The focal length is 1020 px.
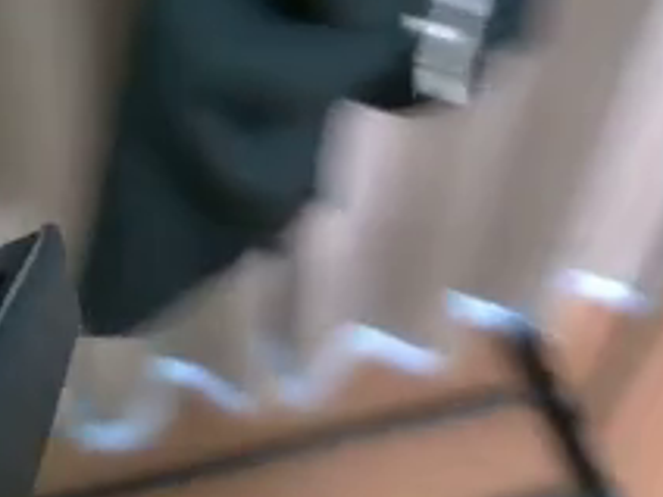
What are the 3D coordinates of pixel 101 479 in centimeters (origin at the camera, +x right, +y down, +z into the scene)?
(-29.2, 29.7, 130.8)

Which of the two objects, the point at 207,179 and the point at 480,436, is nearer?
the point at 207,179

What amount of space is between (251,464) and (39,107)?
571mm

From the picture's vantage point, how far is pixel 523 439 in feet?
4.555

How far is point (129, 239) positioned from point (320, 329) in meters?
0.800

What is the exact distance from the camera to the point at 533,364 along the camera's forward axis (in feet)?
4.779

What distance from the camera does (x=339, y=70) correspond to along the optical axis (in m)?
0.546

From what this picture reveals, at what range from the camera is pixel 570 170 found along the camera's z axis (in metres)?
1.255

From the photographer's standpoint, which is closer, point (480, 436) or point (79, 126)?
point (79, 126)

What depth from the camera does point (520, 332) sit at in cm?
148.5

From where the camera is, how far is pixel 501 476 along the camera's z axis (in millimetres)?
1349

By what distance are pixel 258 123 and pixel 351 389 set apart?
3.054 feet

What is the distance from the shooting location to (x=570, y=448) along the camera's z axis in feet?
4.462

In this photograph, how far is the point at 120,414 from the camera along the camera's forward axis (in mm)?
1353

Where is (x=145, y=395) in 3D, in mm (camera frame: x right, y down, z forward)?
(-246, 197, 1368)

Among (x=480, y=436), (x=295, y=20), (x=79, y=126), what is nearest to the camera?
(x=295, y=20)

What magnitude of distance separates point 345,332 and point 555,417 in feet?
1.031

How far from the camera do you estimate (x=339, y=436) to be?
53.80 inches

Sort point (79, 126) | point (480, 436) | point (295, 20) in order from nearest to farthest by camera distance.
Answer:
point (295, 20), point (79, 126), point (480, 436)

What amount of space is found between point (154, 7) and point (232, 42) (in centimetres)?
4.0

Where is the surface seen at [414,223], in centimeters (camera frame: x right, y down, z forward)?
(10.6, -3.0, 128.4)

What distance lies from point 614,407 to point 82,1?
3.031ft
